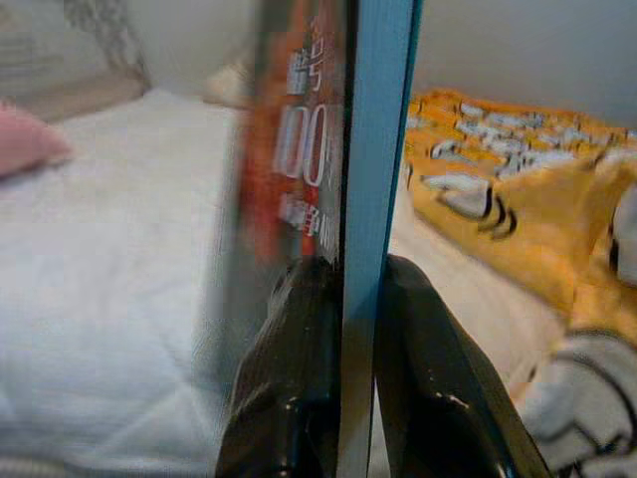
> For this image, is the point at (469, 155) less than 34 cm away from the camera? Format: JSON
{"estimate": false}
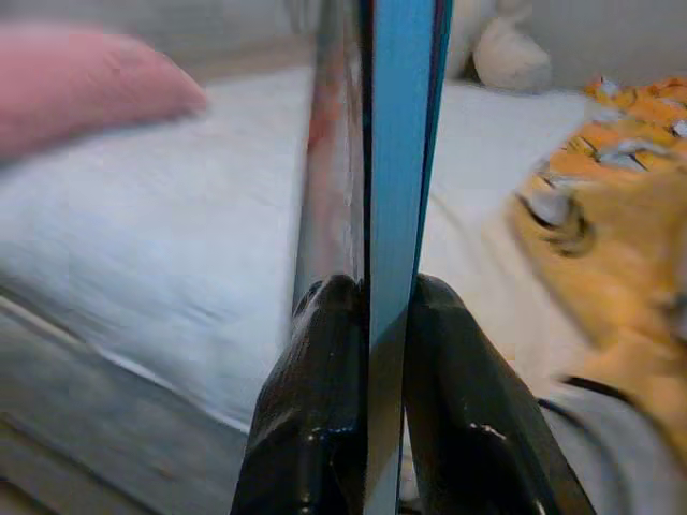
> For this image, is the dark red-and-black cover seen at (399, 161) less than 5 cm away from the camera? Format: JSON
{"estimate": false}
